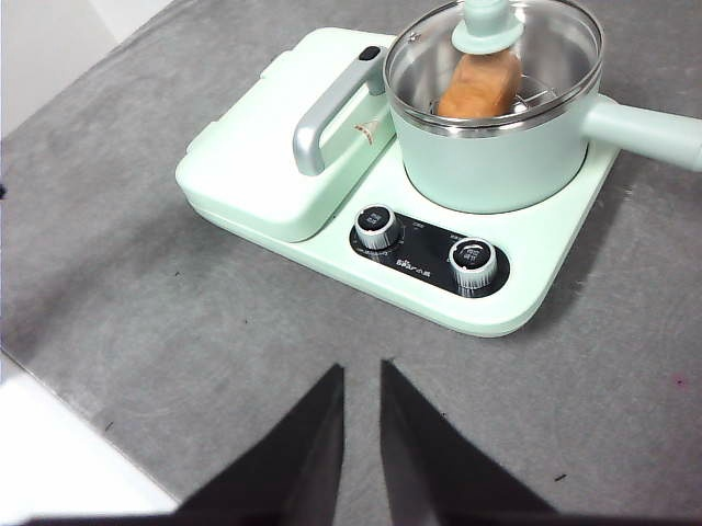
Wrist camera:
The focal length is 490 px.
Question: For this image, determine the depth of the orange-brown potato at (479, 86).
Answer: 36.2 cm

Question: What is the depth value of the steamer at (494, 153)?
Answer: 34.1 cm

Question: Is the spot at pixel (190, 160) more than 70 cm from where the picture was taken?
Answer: nope

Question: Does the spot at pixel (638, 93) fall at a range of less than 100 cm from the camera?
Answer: yep

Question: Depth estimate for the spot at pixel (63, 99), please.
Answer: 78.3 cm

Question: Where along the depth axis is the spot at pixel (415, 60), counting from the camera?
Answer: 38.1 cm

